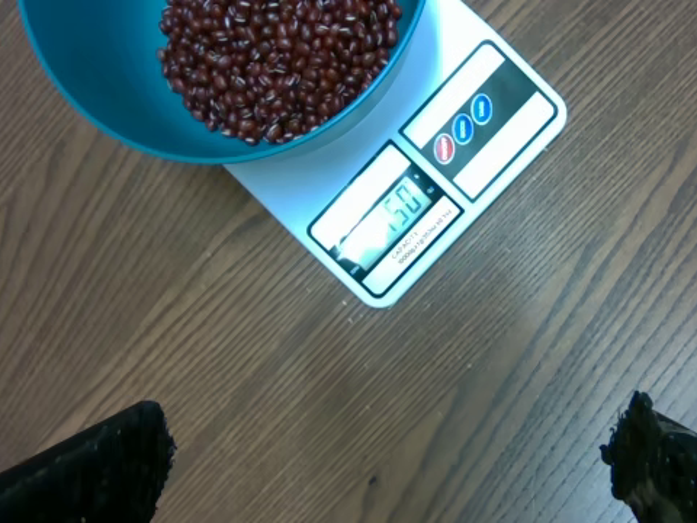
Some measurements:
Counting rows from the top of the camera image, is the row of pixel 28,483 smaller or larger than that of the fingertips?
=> larger
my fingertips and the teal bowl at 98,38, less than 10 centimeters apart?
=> nope
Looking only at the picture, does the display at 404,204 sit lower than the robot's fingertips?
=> nope
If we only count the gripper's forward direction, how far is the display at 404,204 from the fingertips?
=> 17.2 centimeters
